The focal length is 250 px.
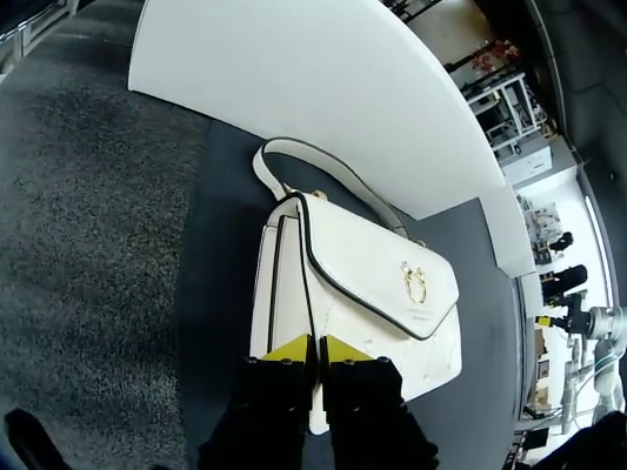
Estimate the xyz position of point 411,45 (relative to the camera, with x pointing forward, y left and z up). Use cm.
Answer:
(12.4, -6.6, 13.2)

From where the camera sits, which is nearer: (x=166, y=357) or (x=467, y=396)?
(x=166, y=357)

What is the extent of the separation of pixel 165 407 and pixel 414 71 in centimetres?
27.7

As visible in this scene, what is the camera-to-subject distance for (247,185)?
19.1cm

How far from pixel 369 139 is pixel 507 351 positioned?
87.2cm

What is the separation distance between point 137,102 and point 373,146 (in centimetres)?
21.6

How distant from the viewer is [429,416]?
9.31 inches

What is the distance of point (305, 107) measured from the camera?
0.183m

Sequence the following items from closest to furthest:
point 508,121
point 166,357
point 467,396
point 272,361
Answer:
point 272,361 < point 166,357 < point 467,396 < point 508,121

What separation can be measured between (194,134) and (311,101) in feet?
0.315

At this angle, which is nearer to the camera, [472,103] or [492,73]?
[492,73]

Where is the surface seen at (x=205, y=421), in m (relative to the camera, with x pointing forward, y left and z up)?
(0.111, 0.068, -0.114)

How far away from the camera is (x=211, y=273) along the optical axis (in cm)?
15.1

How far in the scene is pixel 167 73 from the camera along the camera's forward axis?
0.133 meters

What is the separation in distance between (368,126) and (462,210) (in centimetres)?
50.4

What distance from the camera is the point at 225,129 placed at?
19.2 centimetres

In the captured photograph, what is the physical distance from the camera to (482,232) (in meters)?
0.671

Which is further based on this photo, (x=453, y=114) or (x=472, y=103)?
(x=472, y=103)

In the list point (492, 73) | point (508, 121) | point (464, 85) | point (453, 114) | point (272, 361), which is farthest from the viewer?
point (508, 121)

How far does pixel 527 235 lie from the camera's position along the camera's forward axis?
610 millimetres

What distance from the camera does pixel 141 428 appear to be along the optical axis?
3.31 inches

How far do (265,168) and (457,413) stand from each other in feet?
1.482

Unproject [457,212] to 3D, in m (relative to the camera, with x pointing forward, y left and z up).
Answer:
(0.526, -0.343, 0.059)
